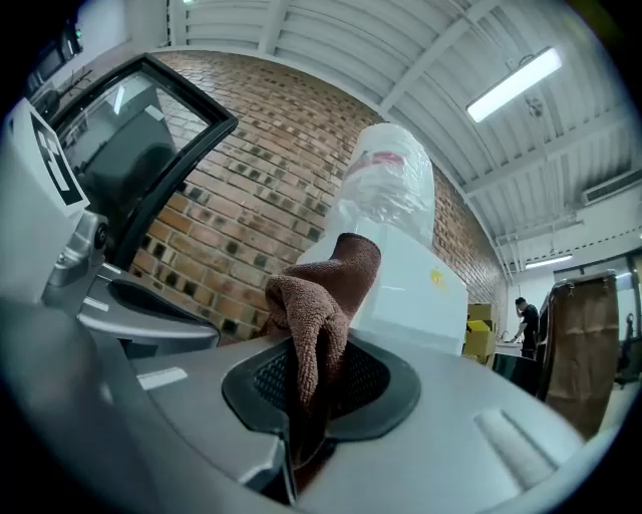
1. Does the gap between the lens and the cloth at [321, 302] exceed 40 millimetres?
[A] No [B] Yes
B
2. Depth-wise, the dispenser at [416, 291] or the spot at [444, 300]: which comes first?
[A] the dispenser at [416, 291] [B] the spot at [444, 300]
A
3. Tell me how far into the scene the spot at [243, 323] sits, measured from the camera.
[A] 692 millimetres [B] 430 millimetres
B
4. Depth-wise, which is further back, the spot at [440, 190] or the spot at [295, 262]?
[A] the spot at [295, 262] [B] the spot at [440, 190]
B
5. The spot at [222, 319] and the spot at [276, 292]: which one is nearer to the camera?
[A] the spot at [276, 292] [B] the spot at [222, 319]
A
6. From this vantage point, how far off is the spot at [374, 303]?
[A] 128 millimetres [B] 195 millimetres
A
